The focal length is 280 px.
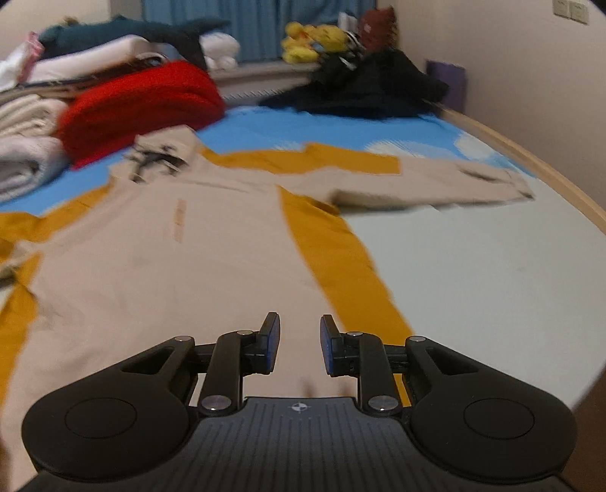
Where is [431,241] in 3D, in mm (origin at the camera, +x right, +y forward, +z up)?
(188, 382, 21)

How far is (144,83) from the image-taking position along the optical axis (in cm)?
66.3

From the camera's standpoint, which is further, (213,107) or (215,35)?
(215,35)

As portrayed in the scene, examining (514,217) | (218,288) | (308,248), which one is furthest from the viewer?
(514,217)

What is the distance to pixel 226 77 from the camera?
1.148m

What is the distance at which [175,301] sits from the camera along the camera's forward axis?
0.998 feet

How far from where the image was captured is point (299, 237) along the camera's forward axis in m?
0.387

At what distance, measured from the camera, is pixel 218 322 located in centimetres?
28.1

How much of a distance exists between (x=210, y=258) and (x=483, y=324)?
348 millimetres

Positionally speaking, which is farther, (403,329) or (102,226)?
(102,226)

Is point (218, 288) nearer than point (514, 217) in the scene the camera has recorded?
Yes

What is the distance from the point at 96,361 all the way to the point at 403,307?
13.61 inches

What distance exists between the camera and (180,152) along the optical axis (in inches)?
22.31

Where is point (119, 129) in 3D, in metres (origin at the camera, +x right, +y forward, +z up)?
(-0.594, 0.722, 0.414)

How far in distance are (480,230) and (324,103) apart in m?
0.740

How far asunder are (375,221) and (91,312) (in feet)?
1.391

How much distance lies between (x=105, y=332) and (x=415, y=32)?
1828mm

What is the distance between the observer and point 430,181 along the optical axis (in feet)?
1.711

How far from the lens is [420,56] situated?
1.236 meters

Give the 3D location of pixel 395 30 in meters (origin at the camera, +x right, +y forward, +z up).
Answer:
(0.517, 1.134, 1.240)

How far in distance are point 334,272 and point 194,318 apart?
16.6 cm

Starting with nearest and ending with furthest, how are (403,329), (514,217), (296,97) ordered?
(403,329), (514,217), (296,97)

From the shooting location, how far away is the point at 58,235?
40.8 cm
